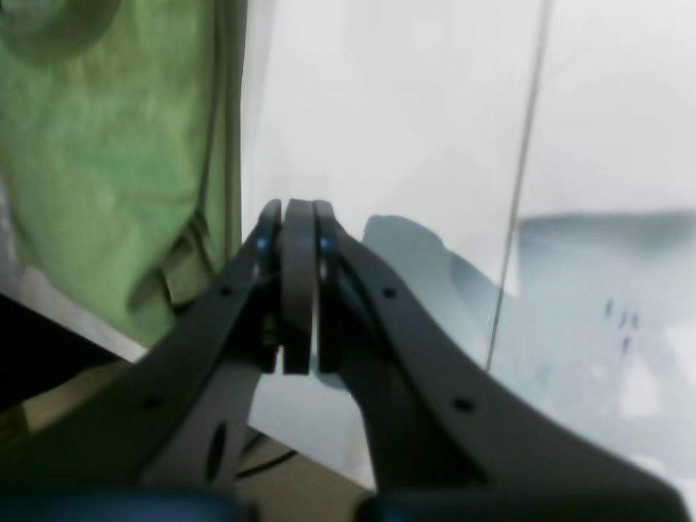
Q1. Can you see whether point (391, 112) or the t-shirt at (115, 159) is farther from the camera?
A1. t-shirt at (115, 159)

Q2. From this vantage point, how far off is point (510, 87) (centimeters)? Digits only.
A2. 13.6

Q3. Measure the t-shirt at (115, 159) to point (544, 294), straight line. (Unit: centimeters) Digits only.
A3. 23.1

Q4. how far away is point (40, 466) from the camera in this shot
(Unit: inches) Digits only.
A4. 1.7

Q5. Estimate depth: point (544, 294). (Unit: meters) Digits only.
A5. 0.149

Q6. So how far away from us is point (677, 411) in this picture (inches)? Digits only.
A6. 5.5

